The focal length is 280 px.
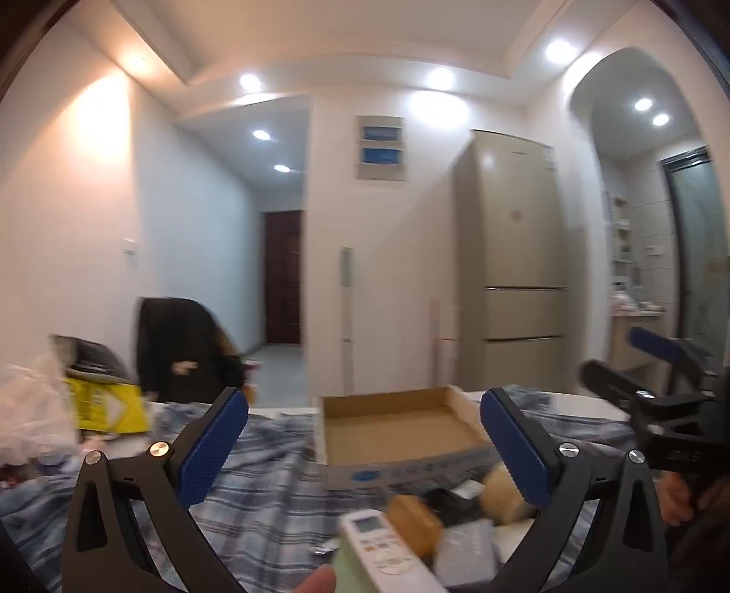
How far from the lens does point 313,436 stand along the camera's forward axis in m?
0.383

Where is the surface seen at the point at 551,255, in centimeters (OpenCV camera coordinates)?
(95.3, -26.7, 118.1)

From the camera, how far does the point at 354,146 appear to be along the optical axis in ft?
5.336

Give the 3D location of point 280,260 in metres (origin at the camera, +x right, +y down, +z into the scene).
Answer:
(-1.335, -0.753, 4.285)

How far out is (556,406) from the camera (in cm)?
43.7

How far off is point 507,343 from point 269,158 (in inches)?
122.04

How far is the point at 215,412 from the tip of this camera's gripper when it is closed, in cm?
7.0

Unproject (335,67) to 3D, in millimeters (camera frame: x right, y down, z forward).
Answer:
(-204, -1656, 1390)

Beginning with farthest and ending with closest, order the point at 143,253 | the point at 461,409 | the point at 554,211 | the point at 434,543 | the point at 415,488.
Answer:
1. the point at 143,253
2. the point at 554,211
3. the point at 461,409
4. the point at 415,488
5. the point at 434,543

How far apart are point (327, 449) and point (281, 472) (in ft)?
0.281

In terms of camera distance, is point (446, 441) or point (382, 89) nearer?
point (446, 441)

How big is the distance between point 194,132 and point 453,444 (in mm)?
3057

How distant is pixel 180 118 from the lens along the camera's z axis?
1560 millimetres

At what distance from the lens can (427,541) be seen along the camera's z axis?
15.7 centimetres

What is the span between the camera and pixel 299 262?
168.31 inches

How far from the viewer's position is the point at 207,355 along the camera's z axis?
1.235 m

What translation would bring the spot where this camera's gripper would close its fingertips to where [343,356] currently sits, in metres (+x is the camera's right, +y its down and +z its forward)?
(-0.128, 0.265, 1.571)

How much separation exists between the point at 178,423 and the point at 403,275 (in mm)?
1485

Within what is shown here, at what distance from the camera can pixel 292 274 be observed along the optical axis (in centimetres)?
428.7

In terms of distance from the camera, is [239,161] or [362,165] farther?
[239,161]

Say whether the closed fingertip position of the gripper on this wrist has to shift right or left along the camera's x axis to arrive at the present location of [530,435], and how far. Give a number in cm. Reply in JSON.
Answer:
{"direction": "right", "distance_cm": 5.2}

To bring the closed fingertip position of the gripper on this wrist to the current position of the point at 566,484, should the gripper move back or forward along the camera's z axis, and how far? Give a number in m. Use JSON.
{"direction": "back", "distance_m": 0.085}

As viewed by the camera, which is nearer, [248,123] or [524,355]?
[524,355]

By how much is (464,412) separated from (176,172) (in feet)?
8.719

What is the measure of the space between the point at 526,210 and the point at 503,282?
395 millimetres

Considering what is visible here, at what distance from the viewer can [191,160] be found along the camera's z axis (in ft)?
6.645

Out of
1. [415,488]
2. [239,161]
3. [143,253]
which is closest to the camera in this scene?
[415,488]
